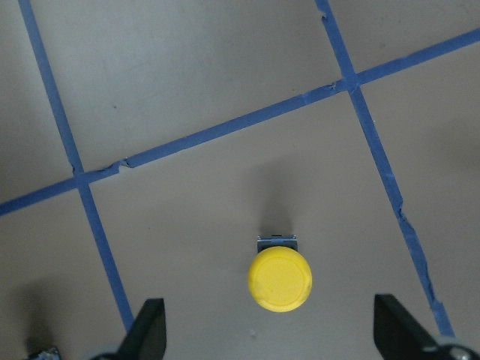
Prompt: By how much should the gripper move forward to bring its tips level with the yellow button?
Response: 6.8 cm

Prompt: Looking at the image, is the yellow button situated on the gripper's left or right?
Response: right

